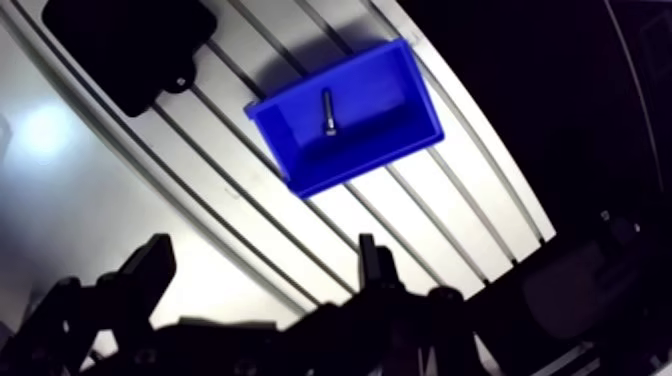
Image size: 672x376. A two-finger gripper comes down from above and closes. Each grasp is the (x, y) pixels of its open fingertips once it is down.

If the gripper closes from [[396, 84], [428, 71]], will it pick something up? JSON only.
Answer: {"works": true}

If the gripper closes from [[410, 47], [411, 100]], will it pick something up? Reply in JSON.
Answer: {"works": false, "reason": "finger_hits_object"}

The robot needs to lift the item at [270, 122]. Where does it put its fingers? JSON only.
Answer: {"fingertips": [[397, 88], [430, 73]]}

